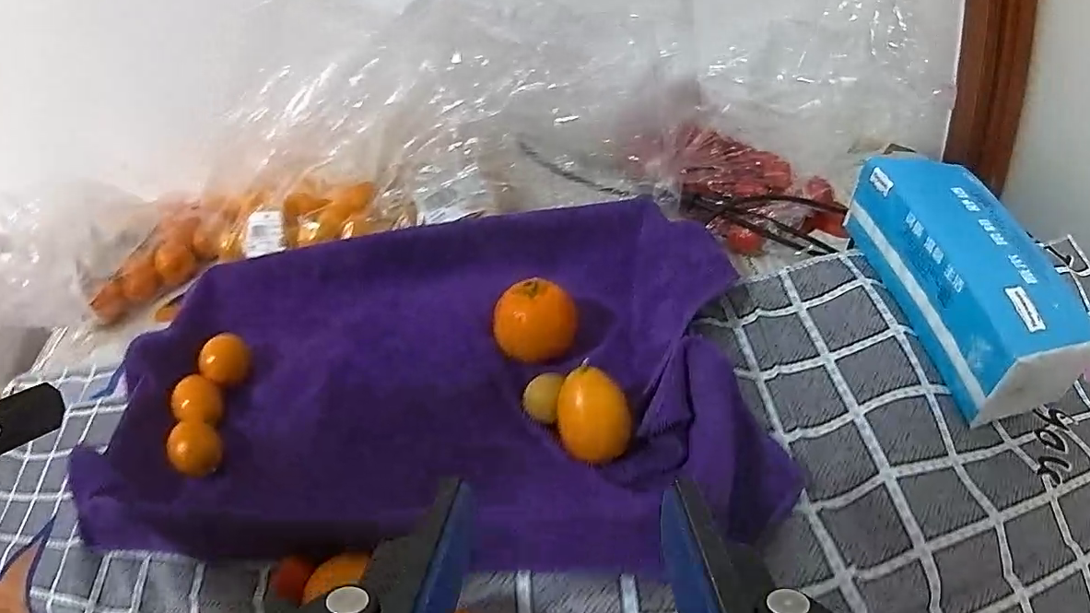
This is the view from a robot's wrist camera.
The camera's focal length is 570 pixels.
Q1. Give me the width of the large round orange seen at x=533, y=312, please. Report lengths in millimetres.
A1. Probably around 42 millimetres.

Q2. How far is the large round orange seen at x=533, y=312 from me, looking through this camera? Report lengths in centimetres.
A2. 28.0 centimetres.

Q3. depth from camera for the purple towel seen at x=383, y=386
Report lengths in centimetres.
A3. 30.0 centimetres, roughly.

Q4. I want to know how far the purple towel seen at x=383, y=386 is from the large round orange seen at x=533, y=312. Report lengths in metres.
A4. I get 0.094 metres.

